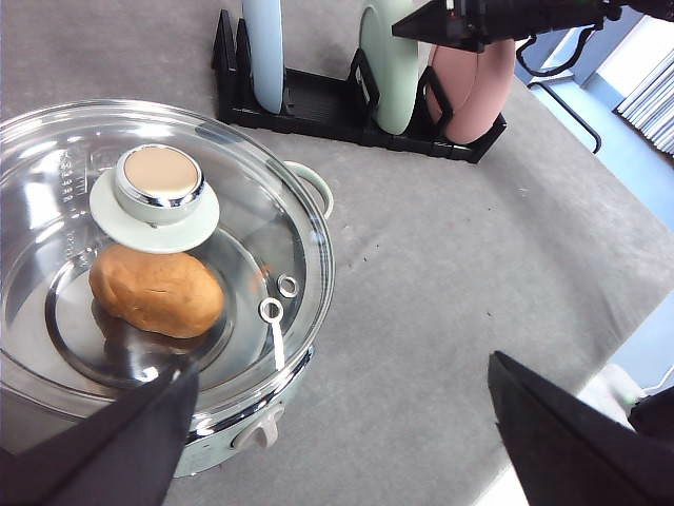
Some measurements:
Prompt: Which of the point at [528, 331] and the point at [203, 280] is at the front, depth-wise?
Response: point at [203, 280]

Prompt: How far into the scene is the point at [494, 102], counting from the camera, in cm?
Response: 62.1

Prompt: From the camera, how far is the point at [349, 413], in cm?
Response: 44.0

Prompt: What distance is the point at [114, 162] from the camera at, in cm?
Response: 37.7

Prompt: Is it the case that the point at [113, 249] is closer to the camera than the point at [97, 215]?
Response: no

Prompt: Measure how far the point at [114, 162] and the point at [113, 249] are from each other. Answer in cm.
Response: 8.4

